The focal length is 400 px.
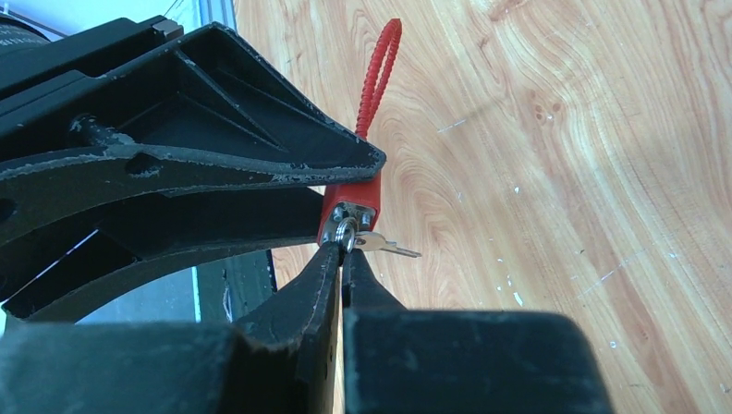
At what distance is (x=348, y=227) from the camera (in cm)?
13.9

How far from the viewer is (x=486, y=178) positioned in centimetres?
27.7

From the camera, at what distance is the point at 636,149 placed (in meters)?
0.23

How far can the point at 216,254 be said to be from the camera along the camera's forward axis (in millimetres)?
154

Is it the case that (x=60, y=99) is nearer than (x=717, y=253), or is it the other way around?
(x=60, y=99)

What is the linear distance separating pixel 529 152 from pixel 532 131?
0.046 feet

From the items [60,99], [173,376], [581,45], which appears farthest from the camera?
[581,45]

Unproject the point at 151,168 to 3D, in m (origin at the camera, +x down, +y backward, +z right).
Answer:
(-0.011, -0.109, -0.060)

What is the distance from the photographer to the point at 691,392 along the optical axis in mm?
196

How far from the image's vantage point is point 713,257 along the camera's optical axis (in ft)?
0.66

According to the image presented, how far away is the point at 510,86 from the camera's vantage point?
0.28 meters

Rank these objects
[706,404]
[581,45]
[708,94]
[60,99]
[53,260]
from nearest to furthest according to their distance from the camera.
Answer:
[60,99] < [53,260] < [706,404] < [708,94] < [581,45]

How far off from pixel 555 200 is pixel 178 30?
22.3 cm

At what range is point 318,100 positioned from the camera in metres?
0.39

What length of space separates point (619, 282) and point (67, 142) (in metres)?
0.26

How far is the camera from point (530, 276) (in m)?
0.25

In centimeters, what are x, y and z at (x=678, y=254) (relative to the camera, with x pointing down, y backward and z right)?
(2.5, -20.8, 16.3)

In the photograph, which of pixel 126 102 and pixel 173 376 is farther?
pixel 126 102

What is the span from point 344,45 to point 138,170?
0.32 metres

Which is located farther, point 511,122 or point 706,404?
point 511,122

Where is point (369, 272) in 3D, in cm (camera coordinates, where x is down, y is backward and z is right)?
(1.8, -11.2, 0.1)

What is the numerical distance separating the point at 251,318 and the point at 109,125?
8.0 cm

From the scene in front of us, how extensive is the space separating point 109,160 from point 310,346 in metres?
0.07
